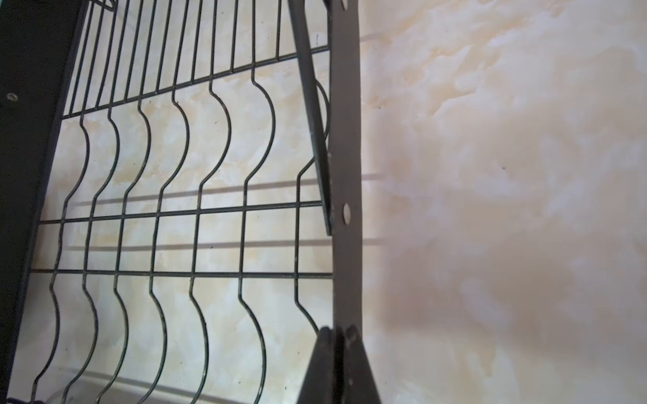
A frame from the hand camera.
[request] the depth at pixel (121, 148)? Round it.
[reply] approx. 25 cm
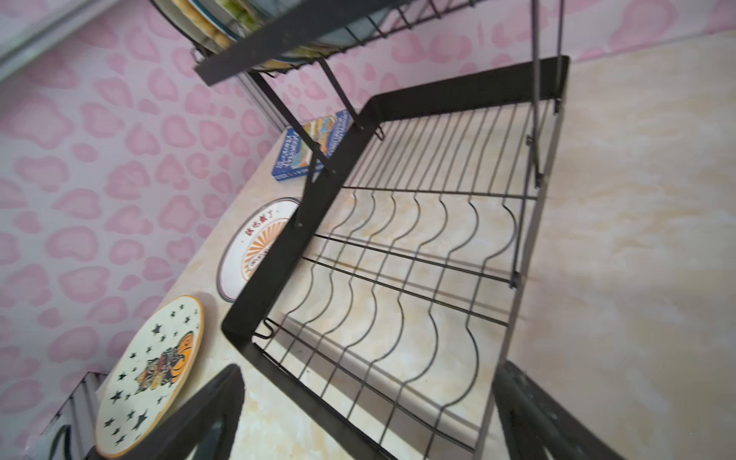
[request] the depth at pixel (188, 148)? Round it.
[reply] approx. 64 cm
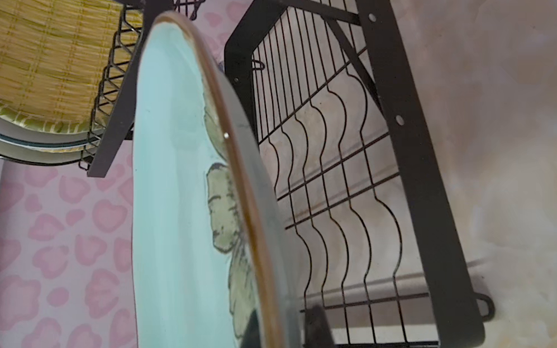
[request] the depth at pixel (18, 335)? Round it.
[reply] approx. 74 cm
